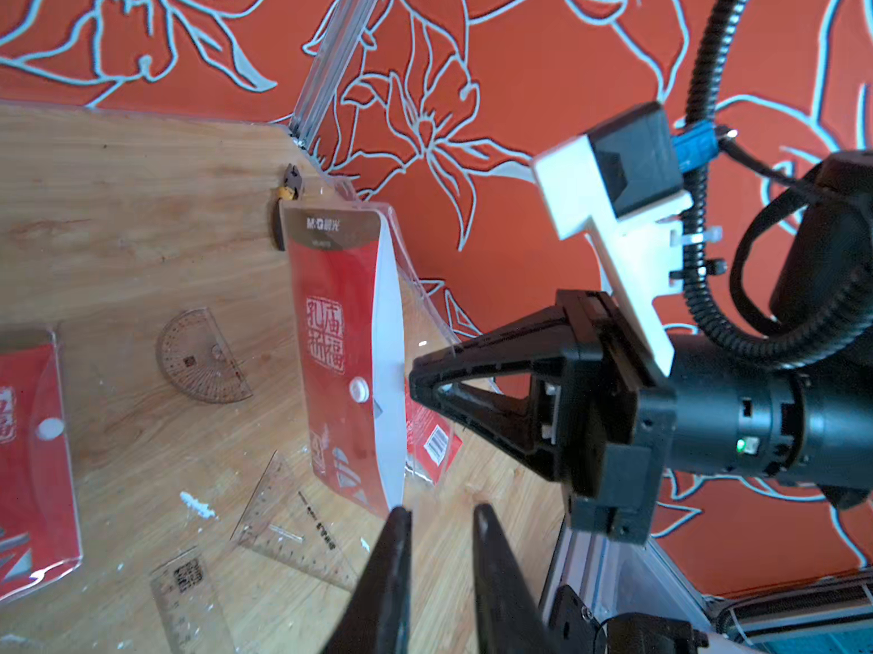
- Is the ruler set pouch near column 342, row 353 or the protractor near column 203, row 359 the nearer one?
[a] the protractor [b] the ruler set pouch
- [b] the ruler set pouch
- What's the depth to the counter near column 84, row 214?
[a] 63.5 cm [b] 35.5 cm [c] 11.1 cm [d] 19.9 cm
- [b] 35.5 cm
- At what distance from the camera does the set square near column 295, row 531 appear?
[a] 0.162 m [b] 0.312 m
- [b] 0.312 m
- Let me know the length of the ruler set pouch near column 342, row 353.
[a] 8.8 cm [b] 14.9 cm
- [b] 14.9 cm
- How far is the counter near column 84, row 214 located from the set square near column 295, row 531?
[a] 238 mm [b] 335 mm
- [b] 335 mm
